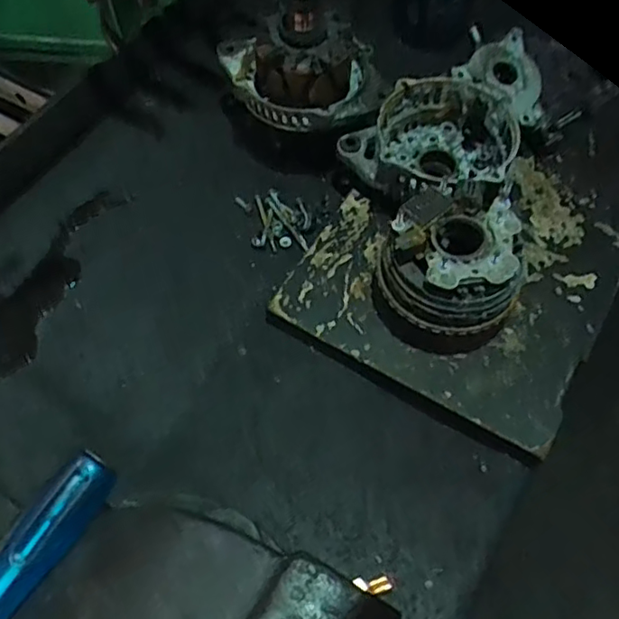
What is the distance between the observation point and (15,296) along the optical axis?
621mm

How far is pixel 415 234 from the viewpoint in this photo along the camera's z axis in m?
0.507

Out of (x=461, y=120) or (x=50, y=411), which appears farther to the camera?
(x=461, y=120)

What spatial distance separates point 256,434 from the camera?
1.770 ft

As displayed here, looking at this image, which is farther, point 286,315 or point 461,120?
point 461,120

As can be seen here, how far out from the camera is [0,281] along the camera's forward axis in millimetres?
629

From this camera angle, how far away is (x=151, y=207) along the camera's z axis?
680 mm

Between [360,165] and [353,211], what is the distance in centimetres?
4.7

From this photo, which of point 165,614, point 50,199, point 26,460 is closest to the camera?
point 165,614

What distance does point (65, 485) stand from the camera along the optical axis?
0.295 m

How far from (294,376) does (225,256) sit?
15.6cm

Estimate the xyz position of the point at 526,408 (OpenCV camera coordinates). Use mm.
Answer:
(186, 85, 531)

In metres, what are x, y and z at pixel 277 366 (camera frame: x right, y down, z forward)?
(-0.030, 0.053, 0.577)

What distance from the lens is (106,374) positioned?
0.574 m

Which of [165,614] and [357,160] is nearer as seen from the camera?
[165,614]

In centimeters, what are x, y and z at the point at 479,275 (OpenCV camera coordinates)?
(13.4, -2.7, 48.7)

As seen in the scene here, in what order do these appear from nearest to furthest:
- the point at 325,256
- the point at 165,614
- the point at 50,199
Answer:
1. the point at 165,614
2. the point at 325,256
3. the point at 50,199

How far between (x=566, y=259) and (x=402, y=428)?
0.792 ft

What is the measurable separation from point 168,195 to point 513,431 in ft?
1.426

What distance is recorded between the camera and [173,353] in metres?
0.586

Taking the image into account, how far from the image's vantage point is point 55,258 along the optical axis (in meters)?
0.645

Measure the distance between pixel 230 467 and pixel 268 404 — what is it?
0.065 m

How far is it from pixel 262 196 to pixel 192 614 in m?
0.497
